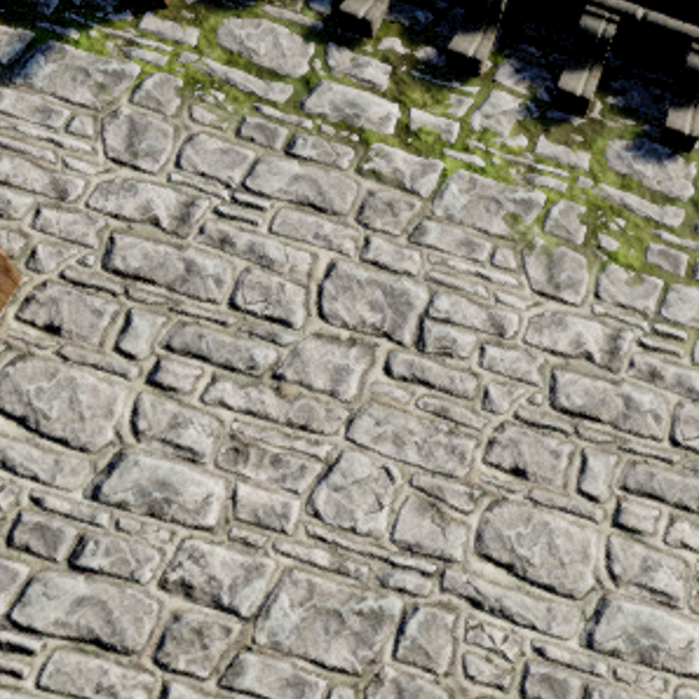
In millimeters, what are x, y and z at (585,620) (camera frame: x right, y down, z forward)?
(1627, 1881, 4810)

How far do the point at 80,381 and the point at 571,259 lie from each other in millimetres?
3824

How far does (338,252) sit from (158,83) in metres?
2.15

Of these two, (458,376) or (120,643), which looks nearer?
(120,643)

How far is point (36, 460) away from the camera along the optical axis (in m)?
5.51

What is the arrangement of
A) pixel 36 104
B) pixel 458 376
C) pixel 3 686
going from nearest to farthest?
1. pixel 3 686
2. pixel 458 376
3. pixel 36 104

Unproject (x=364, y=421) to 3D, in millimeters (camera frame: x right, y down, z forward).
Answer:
(142, 547, 5543)

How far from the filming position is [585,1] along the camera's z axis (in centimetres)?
681

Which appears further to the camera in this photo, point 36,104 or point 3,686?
point 36,104

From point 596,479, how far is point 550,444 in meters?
0.44

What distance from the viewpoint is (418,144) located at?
6632 mm

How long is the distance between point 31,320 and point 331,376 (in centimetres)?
217

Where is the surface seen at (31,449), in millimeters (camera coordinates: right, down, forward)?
(-2093, 726, 5553)

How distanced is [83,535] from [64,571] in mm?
246

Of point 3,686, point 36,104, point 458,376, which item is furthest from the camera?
point 36,104

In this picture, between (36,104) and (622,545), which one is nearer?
(622,545)

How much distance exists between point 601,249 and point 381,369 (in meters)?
2.14

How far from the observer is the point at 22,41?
715 centimetres

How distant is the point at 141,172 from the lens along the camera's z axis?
6.55m

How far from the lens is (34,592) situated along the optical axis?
201 inches

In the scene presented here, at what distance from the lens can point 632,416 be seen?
5.46 metres

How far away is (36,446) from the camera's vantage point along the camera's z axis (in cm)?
556

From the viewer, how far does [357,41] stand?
23.4 ft
